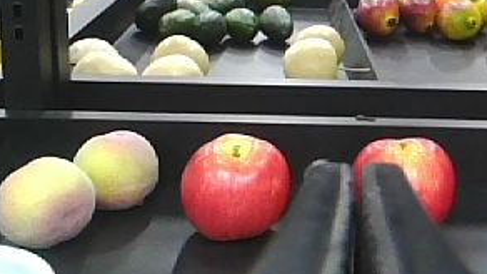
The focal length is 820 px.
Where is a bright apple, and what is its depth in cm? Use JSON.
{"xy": [237, 177], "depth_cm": 71.5}
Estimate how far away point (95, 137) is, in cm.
80.0
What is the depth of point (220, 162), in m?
0.722
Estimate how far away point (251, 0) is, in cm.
154.1
